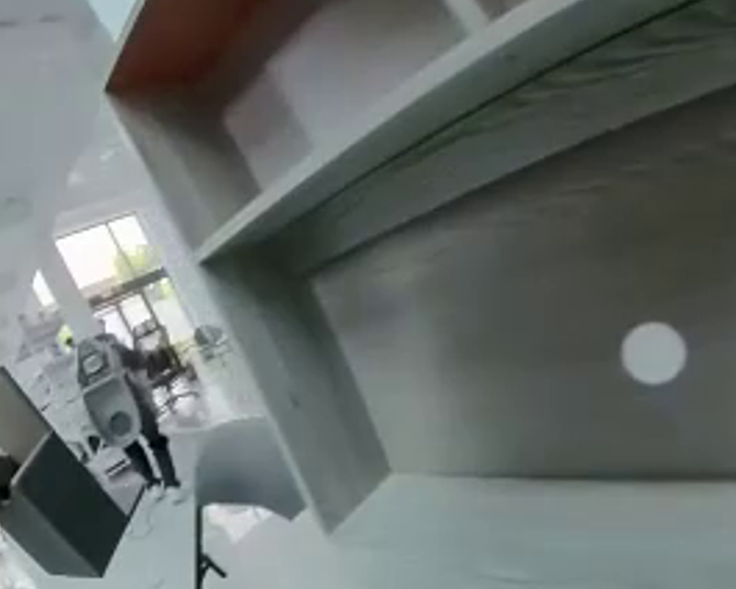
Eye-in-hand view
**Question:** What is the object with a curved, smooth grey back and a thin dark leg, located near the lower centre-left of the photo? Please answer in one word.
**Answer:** Chair

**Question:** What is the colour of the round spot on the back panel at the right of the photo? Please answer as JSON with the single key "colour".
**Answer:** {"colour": "white"}

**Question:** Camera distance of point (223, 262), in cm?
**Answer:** ~42.5 centimeters

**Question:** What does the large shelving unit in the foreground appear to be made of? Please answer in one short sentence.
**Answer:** The shelving unit appears to be made of wood or a wood-effect board.

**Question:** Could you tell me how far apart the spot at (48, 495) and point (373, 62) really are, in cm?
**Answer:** ~45.6 centimeters

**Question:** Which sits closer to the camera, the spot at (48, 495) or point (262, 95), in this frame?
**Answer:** the spot at (48, 495)

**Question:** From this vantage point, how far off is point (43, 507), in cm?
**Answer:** ~22.2 centimeters

